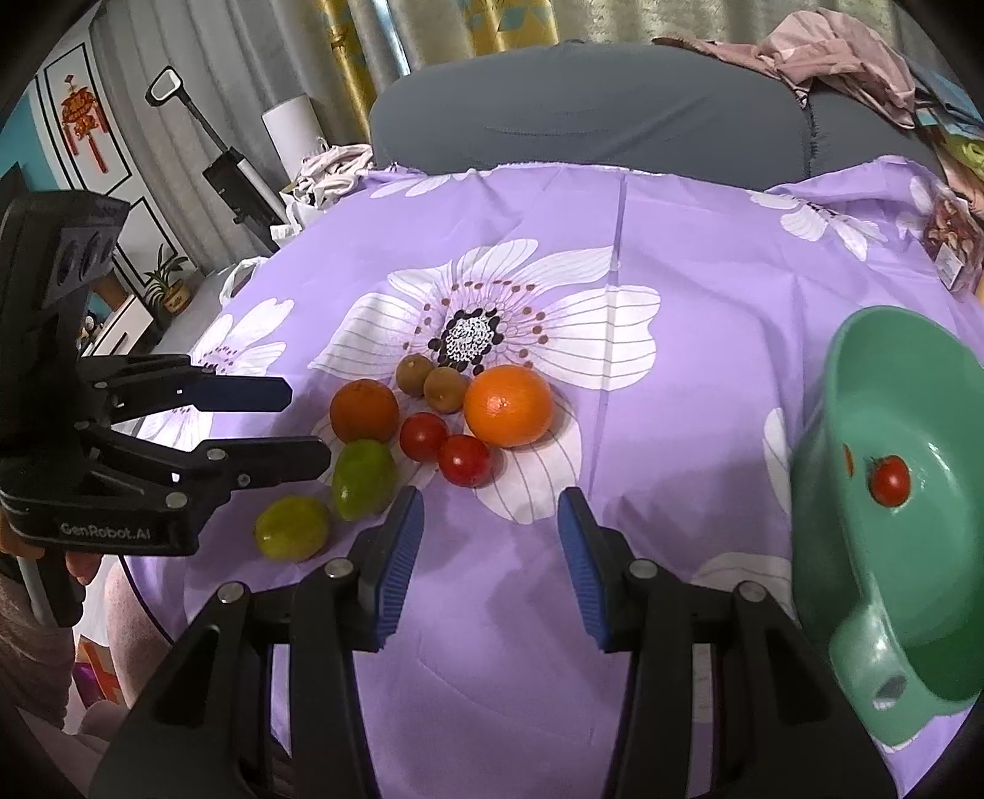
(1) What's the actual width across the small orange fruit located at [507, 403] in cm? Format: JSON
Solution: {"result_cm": 4.5}
